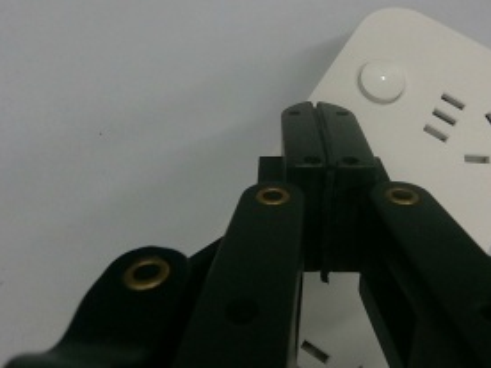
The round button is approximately 15 mm in width.
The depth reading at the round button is 124 mm.
